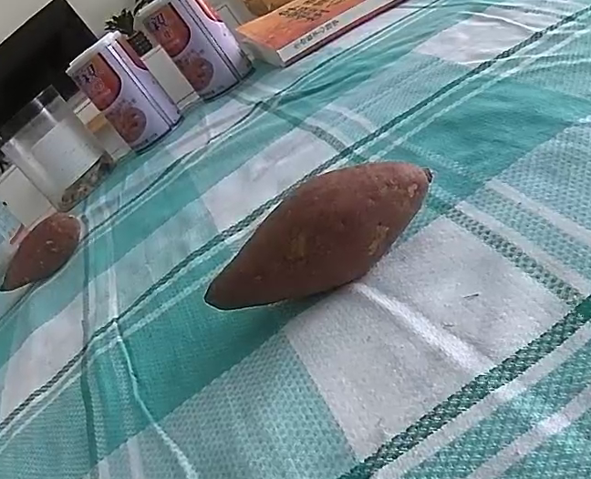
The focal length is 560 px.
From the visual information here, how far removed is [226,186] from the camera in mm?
353

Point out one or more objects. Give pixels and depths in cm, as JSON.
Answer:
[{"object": "sweet potato", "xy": [320, 238], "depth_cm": 19.8}]

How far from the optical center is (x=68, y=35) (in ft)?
8.483

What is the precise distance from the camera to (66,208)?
1.853 feet

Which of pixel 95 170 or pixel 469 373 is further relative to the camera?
pixel 95 170

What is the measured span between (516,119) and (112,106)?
40.4cm

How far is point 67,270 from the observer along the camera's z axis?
0.413m

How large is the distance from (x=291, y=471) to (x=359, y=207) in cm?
9.3

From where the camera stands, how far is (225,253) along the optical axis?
0.283 metres

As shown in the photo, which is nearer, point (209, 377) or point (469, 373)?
point (469, 373)

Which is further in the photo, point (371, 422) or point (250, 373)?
point (250, 373)

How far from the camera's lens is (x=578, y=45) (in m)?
0.276

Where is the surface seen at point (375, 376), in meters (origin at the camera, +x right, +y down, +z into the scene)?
(0.025, 0.042, 0.167)

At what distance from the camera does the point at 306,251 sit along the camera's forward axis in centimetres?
19.9

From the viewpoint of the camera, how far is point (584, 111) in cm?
22.3

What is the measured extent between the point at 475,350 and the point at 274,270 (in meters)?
0.080

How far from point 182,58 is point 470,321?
1.502 feet

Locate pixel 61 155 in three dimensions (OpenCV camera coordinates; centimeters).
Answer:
(-23.5, -9.7, 53.8)
